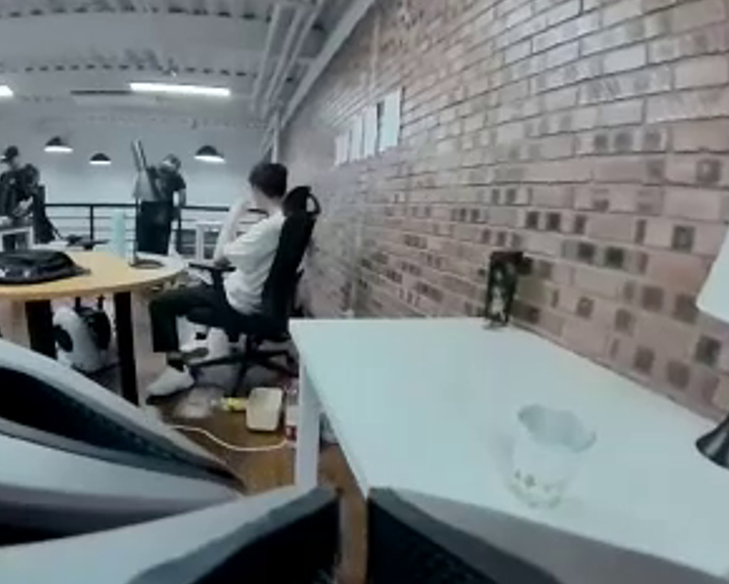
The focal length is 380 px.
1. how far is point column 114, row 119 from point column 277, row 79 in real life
about 209cm
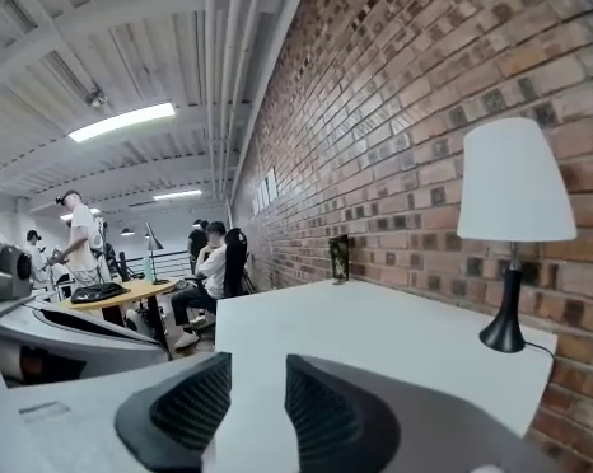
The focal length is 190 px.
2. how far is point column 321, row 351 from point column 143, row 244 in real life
about 500cm
